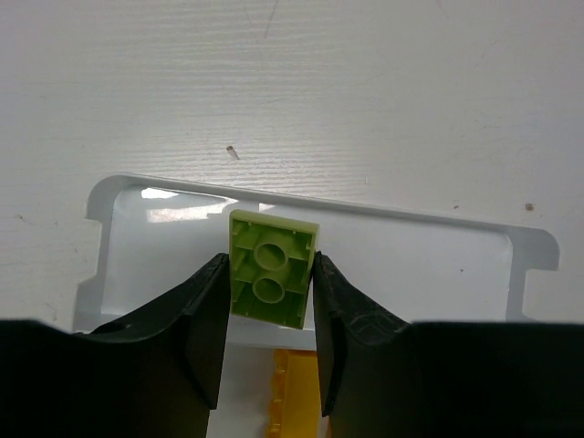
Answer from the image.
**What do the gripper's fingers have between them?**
A green toy brick is between the gripper's fingers.

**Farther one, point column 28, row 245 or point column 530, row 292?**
point column 530, row 292

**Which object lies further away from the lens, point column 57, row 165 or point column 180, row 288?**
Point column 57, row 165 is further away.

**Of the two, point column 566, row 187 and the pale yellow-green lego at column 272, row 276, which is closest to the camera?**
the pale yellow-green lego at column 272, row 276

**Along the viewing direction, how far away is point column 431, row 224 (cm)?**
23.2 cm or so.

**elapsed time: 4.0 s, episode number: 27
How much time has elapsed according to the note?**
The elapsed time is 4.0 s.

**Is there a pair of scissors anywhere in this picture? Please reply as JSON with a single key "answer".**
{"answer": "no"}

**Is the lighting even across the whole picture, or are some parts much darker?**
The lighting is uneven, with a pale, fairly bright tabletop and very dark areas along the bottom.

